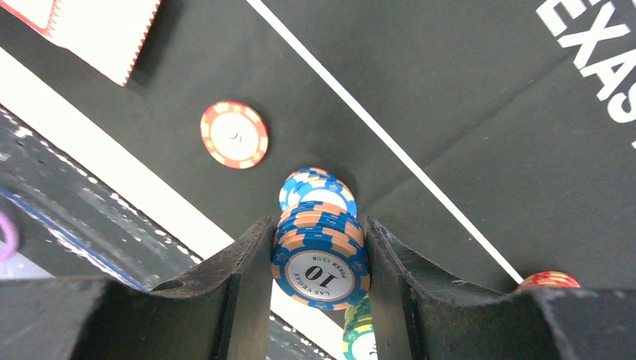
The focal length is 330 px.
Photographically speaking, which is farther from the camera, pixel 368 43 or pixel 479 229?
pixel 479 229

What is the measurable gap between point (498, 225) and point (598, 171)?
0.198 feet

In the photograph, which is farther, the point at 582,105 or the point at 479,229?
the point at 479,229

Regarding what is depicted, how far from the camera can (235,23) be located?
0.17 meters

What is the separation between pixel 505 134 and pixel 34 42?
279 millimetres

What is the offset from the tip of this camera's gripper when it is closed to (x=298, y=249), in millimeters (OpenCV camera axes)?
(-7, -2, -27)

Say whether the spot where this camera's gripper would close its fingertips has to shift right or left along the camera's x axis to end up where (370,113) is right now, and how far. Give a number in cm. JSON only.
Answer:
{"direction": "right", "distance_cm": 2.8}

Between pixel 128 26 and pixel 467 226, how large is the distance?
0.728 feet

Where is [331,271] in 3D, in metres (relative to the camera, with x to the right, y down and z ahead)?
(0.003, 0.033, 0.124)

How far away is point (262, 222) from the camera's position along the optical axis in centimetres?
13.1

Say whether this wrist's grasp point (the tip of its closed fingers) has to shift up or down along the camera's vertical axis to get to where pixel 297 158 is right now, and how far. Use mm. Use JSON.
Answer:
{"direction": "up", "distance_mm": 42}

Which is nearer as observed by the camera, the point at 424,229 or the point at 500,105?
the point at 500,105

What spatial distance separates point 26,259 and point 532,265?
1.272 feet

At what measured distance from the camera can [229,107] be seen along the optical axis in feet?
0.60

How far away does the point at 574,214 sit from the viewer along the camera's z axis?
19.4 centimetres

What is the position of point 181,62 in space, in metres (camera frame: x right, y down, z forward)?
(-0.082, -0.070, 0.186)

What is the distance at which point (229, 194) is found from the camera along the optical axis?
220mm

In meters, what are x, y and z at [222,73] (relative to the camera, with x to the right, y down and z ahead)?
(-0.058, -0.064, 0.185)

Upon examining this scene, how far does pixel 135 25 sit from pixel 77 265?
20.5 centimetres

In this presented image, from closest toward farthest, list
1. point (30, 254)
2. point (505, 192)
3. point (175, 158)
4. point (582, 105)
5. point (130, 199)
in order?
1. point (582, 105)
2. point (505, 192)
3. point (175, 158)
4. point (130, 199)
5. point (30, 254)

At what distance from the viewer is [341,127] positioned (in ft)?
0.62

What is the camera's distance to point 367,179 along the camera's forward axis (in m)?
0.20

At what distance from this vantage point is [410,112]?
0.18 m

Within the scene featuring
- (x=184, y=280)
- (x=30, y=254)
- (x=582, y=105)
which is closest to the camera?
(x=184, y=280)

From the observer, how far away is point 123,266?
259 millimetres

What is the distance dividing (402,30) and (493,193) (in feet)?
0.36

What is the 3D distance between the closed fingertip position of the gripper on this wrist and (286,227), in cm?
2.7
